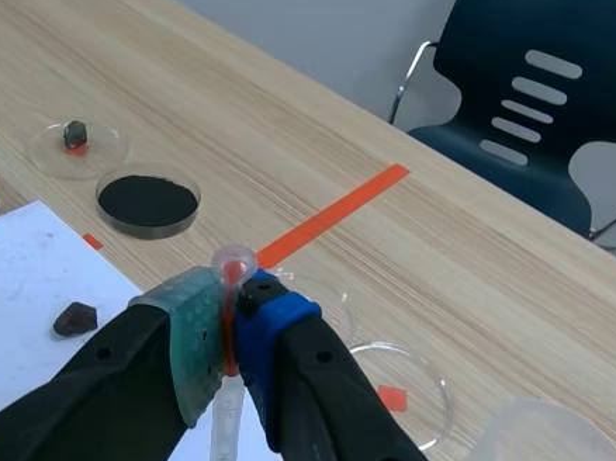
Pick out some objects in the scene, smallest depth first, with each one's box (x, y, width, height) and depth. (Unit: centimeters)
dark rock: [53, 302, 45, 35], 37.4 cm
red object: [377, 385, 31, 27], 39.1 cm
clear petri dish: [350, 342, 103, 109], 39.7 cm
clear petri dish: [273, 268, 81, 78], 44.4 cm
clear petri dish: [96, 163, 105, 77], 48.1 cm
dark rock: [63, 121, 24, 29], 50.4 cm
orange tape strip: [257, 164, 152, 104], 50.4 cm
clear petri dish: [27, 119, 102, 61], 52.5 cm

